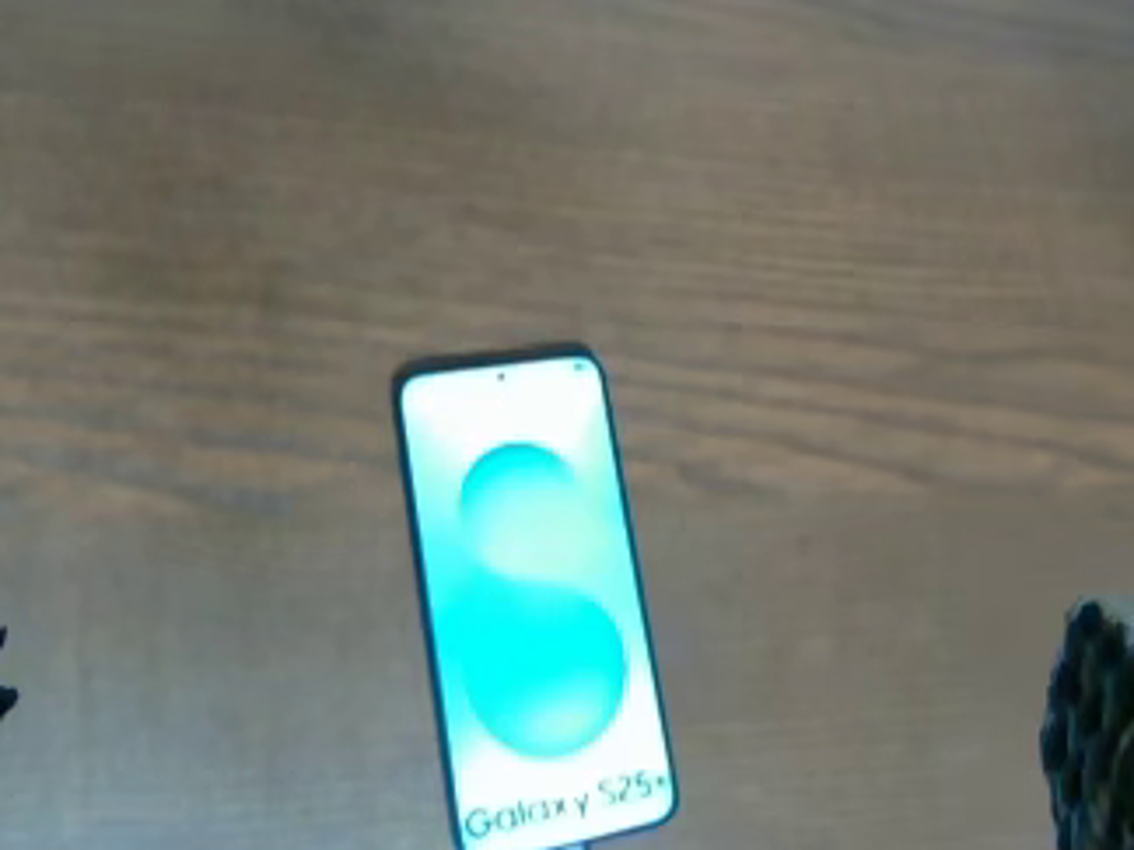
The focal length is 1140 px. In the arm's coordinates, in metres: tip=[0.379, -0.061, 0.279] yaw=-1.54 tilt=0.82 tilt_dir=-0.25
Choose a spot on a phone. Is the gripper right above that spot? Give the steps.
Phone: pixel (523, 526)
Where the gripper would land: (259, 666)
Gap right in the image ≈ 0.082 m
Gap up in the image ≈ 0.045 m
Image right, in the arm's axes = (cos(yaw), sin(yaw)) = (cos(-1.54), sin(-1.54)) = (0.031, -1.000)
Image up, in the arm's axes = (-sin(yaw), cos(yaw)) = (1.000, 0.031)
Move = gap right × image right + gap up × image up = 0.082 × (0.031, -1.000) + 0.045 × (1.000, 0.031) = (0.048, -0.081) m
Target = tip + move = (0.379, -0.061) + (0.048, -0.081) = (0.427, -0.142) m
Length of the move = √(0.048² + (-0.081)²) = 0.094 m
Lined up (within 0.02 m)? 0.094 ≥ 0.02, so no
